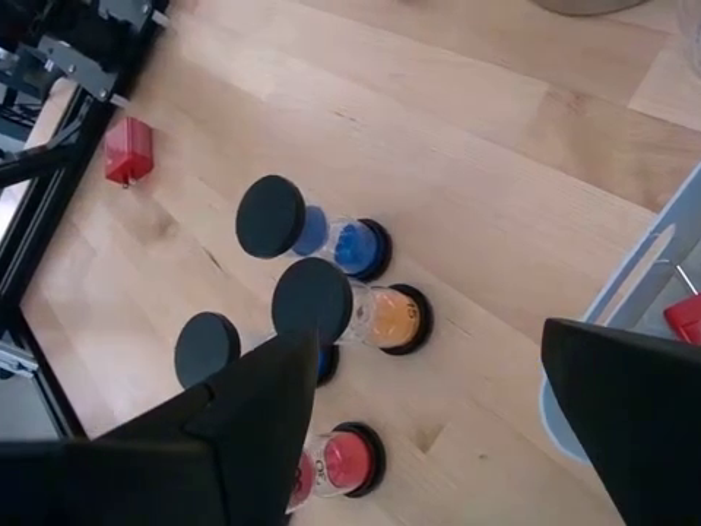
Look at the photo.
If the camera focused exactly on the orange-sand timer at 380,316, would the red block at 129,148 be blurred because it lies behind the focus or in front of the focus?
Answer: Behind the focus
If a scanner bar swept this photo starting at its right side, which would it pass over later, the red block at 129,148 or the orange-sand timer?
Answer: The red block
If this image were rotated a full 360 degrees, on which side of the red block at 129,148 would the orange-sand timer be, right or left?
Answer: Right
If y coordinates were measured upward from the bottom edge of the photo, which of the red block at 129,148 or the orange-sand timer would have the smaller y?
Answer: The orange-sand timer
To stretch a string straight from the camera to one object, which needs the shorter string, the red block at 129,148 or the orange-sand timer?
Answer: The orange-sand timer
